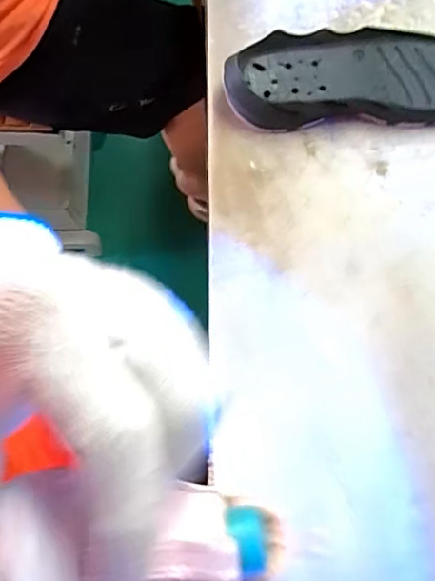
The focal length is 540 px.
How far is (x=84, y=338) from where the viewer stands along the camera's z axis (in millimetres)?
173

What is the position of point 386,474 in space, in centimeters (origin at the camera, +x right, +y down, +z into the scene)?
(12.5, 13.5, 39.5)

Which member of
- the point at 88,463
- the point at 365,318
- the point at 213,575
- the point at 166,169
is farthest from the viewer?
the point at 166,169

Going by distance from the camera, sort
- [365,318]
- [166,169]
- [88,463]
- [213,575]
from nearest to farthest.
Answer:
[88,463] < [213,575] < [365,318] < [166,169]

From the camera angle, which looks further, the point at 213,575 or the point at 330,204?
the point at 330,204

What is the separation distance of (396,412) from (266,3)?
419 millimetres

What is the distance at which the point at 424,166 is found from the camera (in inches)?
18.99

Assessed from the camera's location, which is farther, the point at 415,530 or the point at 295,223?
the point at 295,223

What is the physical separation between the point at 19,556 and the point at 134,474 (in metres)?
0.065

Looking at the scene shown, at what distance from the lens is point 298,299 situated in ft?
1.424

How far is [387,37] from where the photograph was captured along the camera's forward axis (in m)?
0.510

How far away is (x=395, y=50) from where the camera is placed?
1.665 feet

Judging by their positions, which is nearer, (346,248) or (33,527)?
(33,527)

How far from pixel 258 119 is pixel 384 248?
16.0cm

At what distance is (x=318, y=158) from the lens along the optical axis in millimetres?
483

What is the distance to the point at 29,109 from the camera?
767 millimetres

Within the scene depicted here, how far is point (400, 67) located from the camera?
1.662 ft

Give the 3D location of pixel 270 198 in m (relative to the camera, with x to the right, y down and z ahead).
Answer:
(0.047, -0.081, 0.469)

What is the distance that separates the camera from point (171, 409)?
172 mm

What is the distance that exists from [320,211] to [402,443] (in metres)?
0.201

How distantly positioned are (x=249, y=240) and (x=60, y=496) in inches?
11.53

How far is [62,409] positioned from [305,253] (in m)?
0.319

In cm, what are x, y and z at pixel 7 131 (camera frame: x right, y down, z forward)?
(-30.7, -23.3, 79.2)
